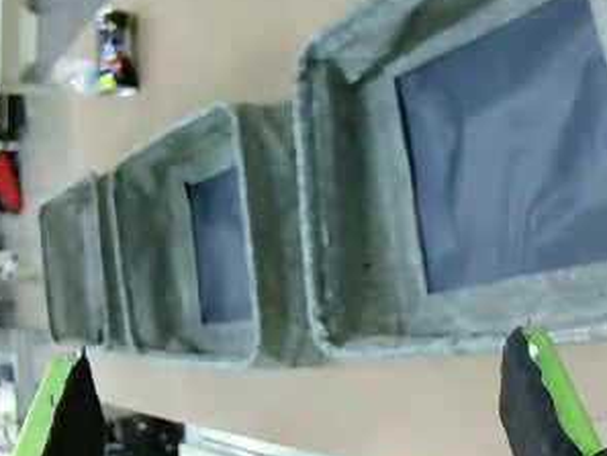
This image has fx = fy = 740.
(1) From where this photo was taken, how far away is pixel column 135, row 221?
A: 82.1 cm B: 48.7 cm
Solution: A: 82.1 cm
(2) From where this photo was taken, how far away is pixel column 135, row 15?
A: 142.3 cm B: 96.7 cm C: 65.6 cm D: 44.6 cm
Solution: B: 96.7 cm
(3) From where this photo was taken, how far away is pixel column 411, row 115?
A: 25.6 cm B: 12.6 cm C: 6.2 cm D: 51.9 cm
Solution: D: 51.9 cm
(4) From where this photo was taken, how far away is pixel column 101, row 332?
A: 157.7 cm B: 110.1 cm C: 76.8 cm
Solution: B: 110.1 cm
